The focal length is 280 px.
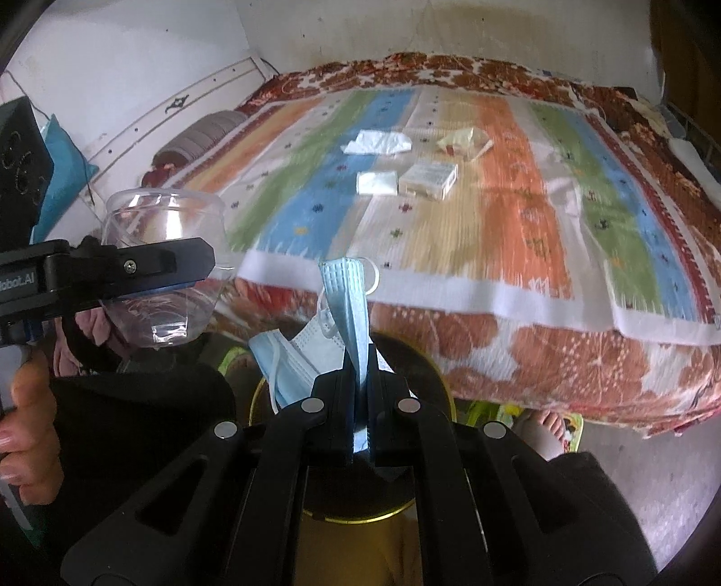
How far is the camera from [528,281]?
0.912 feet

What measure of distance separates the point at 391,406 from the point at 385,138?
536 millimetres

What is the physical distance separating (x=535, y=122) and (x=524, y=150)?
24.3cm

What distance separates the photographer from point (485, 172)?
1.375 feet

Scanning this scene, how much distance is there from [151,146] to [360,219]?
1070mm

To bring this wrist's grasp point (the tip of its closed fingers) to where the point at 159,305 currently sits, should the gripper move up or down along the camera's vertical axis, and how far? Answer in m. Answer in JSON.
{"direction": "up", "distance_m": 0.028}

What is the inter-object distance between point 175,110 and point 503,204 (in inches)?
51.85

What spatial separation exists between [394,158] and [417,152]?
0.048 meters

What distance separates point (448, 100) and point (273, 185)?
57.9 cm

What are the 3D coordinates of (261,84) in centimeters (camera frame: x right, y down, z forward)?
(-54.4, -112.9, 118.9)

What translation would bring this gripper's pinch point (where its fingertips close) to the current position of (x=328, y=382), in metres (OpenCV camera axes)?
(-0.012, -0.002, -0.034)

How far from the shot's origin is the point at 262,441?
6.7 cm

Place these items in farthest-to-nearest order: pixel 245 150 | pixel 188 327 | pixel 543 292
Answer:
pixel 245 150 > pixel 543 292 > pixel 188 327

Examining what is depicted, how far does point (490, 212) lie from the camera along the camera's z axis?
358 mm

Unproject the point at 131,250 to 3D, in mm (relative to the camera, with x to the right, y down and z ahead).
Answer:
(-85, -13, 77)

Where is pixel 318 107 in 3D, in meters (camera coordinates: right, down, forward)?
(-0.133, -0.609, 0.801)

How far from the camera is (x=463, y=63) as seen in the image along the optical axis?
82.1cm

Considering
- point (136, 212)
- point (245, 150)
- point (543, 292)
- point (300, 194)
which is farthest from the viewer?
point (245, 150)

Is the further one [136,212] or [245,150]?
[245,150]

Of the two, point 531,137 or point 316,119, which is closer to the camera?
point 531,137

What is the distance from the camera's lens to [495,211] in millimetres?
357

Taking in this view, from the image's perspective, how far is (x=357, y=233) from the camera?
0.370 metres

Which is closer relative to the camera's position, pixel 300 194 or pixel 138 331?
pixel 138 331

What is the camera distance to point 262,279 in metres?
0.372

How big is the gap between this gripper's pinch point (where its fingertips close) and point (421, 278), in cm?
19.8

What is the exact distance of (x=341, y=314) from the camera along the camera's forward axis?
0.337ft

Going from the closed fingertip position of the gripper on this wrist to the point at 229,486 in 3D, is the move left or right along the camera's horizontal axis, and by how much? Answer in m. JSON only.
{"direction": "left", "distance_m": 0.033}
